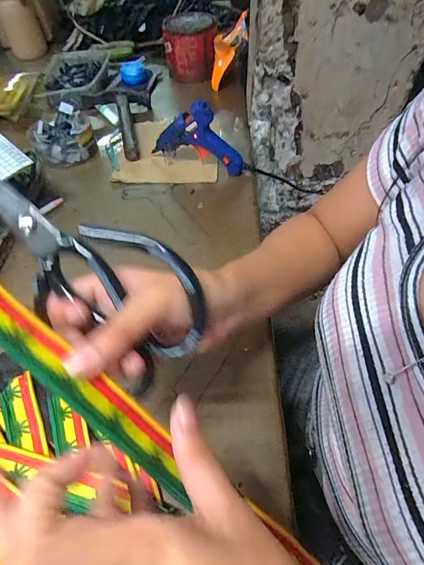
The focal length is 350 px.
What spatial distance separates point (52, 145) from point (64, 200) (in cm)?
10.2

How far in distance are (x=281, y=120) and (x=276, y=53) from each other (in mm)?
100

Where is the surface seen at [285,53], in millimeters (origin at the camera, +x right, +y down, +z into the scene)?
(92, -283, 445)

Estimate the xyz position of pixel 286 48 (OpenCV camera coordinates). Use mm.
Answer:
(91, -286, 441)

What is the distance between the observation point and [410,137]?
253 mm

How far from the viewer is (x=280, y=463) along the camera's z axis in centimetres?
28.9

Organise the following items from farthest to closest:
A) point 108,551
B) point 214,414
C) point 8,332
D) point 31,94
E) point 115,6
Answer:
point 115,6 > point 31,94 > point 214,414 > point 8,332 > point 108,551

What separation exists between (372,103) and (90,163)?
42.1cm

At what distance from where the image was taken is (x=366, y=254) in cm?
25.2

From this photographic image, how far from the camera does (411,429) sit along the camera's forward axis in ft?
0.59

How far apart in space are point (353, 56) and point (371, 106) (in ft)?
0.25

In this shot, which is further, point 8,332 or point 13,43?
point 13,43

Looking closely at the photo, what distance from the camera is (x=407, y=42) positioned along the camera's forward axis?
16.98 inches

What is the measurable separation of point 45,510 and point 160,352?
0.10 meters

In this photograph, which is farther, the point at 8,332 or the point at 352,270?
the point at 352,270

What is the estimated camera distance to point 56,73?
726 mm

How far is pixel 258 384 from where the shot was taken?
33.1 cm

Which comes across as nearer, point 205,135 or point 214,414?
point 214,414

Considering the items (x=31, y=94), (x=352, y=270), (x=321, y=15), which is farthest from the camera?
(x=31, y=94)

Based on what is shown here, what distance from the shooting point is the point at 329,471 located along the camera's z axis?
31.7cm

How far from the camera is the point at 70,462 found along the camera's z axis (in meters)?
0.12

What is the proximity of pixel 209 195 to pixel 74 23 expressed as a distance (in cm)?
71.0

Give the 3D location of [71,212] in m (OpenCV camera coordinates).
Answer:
(-0.201, -0.099, 0.506)
